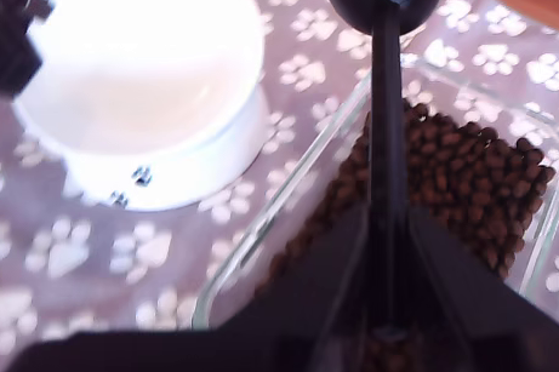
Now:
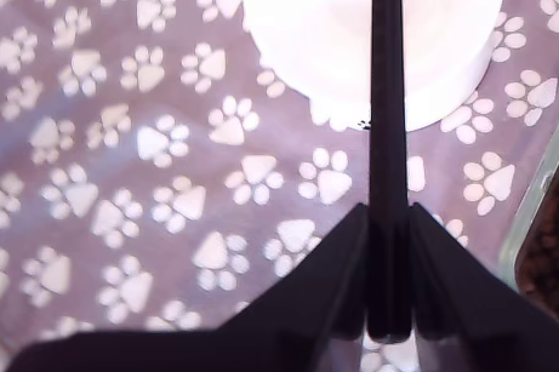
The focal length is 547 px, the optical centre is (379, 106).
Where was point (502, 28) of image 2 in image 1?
[276, 125]
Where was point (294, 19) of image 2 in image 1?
[61, 80]
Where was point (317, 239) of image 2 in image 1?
[31, 314]
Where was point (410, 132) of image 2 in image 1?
[166, 211]
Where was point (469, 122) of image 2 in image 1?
[227, 204]
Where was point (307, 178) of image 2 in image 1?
[39, 249]
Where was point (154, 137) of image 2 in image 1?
out of view
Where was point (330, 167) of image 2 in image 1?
[68, 240]
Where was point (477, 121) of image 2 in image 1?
[235, 203]
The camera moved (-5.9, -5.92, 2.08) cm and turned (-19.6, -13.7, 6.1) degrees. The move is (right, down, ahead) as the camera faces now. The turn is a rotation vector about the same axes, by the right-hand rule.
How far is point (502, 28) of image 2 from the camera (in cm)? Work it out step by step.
In image 1: (276, 125)
Lens distortion: small
Without the rotation = (276, 125) rotated by (19.6, 13.7, -6.1) degrees = (400, -63)
Parallax in x = 400 − 502 = -102 px
Pixels from centre = 400 − 379 = 21 px
Depth = (focal length × move right − pixels from centre × move ahead) ÷ parallax = (547 × (-5.9) − 21 × 2.08) ÷ (-102) = (-3227.3 − 43.68) ÷ (-102) = -3270.98 ÷ (-102) = 32.1 cm
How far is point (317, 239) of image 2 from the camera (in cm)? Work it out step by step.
In image 1: (31, 314)
Lens distortion: small
Without the rotation = (31, 314) rotated by (19.6, 13.7, -6.1) degrees = (220, 130)
Parallax in y = 130 − 239 = -109 px
Pixels from centre = 130 − 106 = 24 px
Depth = (focal length × move down − pixels from centre × move ahead) ÷ parallax = (547 × (-5.92) − 24 × 2.08) ÷ (-109) = (-3238.24 − 49.92) ÷ (-109) = -3288.16 ÷ (-109) = 30.2 cm
